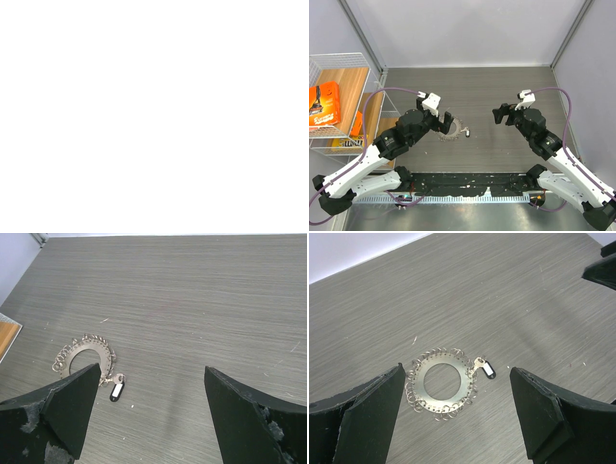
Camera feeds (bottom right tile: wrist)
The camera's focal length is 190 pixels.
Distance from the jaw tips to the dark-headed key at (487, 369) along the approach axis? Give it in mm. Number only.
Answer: 165
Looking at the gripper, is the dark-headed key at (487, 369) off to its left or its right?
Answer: right
